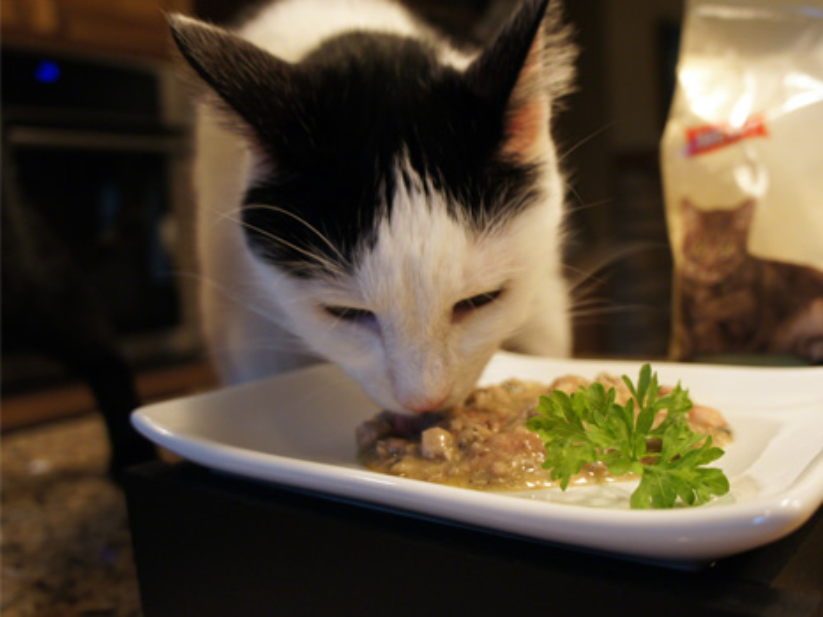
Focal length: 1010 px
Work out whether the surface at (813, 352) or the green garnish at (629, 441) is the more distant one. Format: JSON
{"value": "surface at (813, 352)"}

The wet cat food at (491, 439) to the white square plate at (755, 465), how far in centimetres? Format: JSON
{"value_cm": 7}

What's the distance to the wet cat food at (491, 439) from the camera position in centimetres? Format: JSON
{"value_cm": 27}

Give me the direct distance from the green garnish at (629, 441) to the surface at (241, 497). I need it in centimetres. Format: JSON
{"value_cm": 10}

